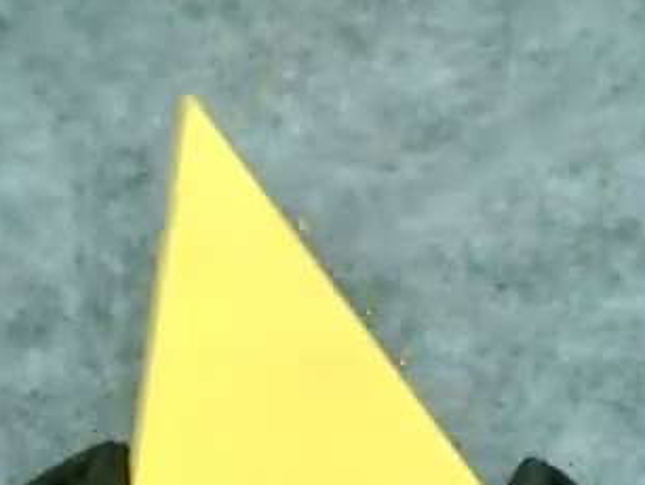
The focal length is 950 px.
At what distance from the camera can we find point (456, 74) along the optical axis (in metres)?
0.122

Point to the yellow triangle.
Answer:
(262,424)

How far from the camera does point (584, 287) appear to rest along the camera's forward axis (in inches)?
5.22

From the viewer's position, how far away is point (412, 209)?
12.7 centimetres

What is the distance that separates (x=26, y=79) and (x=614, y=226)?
0.257ft

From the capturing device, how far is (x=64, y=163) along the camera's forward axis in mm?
122

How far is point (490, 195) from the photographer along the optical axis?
0.127 meters

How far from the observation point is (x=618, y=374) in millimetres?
137

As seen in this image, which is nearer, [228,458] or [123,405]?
[228,458]

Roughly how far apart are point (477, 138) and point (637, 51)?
21mm

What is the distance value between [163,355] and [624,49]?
67 millimetres

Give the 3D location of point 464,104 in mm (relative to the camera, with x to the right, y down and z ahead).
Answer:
(18, -17, 123)

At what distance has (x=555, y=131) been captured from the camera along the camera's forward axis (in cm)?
12.5

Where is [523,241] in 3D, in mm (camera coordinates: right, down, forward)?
(26, 0, 130)

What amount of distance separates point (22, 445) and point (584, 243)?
8.4cm

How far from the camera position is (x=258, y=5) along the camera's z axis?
117 mm

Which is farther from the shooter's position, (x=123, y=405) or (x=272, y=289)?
(x=123, y=405)
